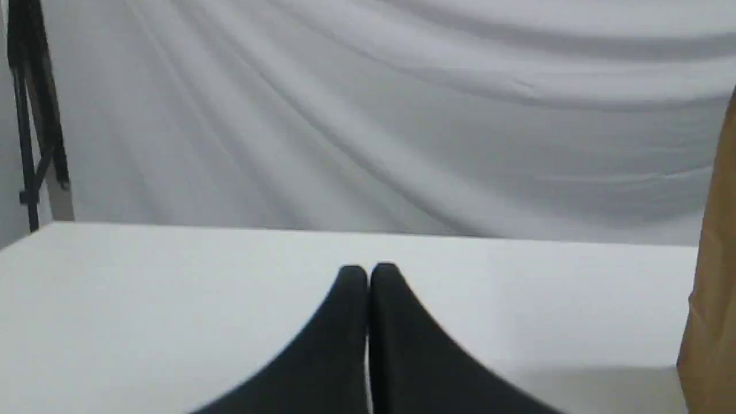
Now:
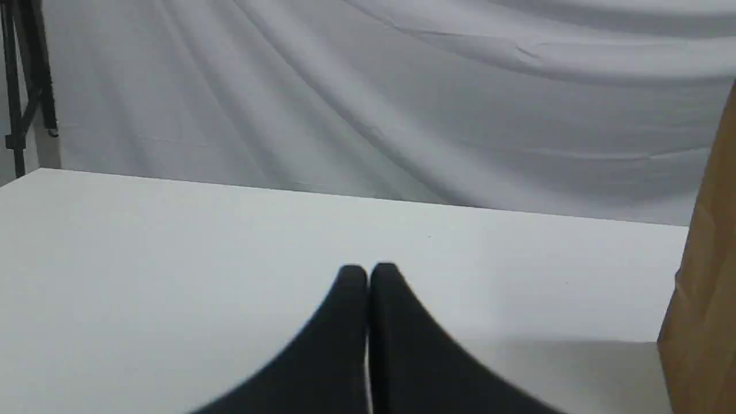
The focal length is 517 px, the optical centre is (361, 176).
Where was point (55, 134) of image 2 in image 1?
[67, 188]
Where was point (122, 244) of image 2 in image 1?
[135, 293]
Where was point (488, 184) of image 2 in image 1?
[497, 214]
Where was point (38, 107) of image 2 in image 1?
[50, 163]
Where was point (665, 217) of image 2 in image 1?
[678, 237]
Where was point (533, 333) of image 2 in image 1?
[550, 363]
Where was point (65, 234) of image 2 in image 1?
[80, 286]
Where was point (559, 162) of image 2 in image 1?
[566, 188]
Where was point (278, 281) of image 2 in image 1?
[291, 322]
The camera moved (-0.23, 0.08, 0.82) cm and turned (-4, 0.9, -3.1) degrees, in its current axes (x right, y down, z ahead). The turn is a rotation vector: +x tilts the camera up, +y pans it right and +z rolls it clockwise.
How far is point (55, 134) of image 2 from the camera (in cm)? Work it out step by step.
Match in image 1: (67, 188)
Lens distortion: small
Without the rotation = (67, 188) rotated by (4, -0.9, 3.1) degrees = (56, 136)
Parallax in y = 136 - 134 = 2 px, too small to triangulate
Estimated depth ~ 128.8 cm
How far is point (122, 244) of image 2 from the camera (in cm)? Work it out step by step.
Match in image 1: (135, 293)
Lens distortion: small
Without the rotation = (135, 293) rotated by (4, -0.9, 3.1) degrees = (123, 244)
Parallax in x = 123 - 122 = 1 px, too small to triangulate
Estimated depth ~ 55.8 cm
